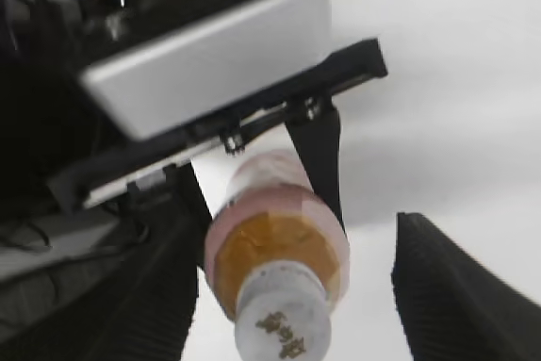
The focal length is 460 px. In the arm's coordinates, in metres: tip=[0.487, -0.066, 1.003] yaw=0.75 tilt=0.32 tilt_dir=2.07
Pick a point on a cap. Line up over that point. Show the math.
Cap: at (282, 335)
Spot straight below the gripper: (281, 192)
Gap right in the picture ≈ -0.004 m
Gap up in the picture ≈ -0.031 m
Picture right, in the arm's axes = (cos(yaw), sin(yaw)) = (cos(0.75), sin(0.75)) = (0.732, 0.682)
Picture up, in the arm's axes = (-sin(yaw), cos(yaw)) = (-0.682, 0.732)
Move = gap right × picture right + gap up × picture up = -0.004 × (0.732, 0.682) + (-0.031) × (-0.682, 0.732) = (0.018, -0.025) m
New position = tip + move = (0.487, -0.066) + (0.018, -0.025) = (0.505, -0.091) m
Distance to move = √(0.018² + (-0.025)²) = 0.031 m
Lined up before the move (within 0.02 m)? 0.031 ≥ 0.02, so no
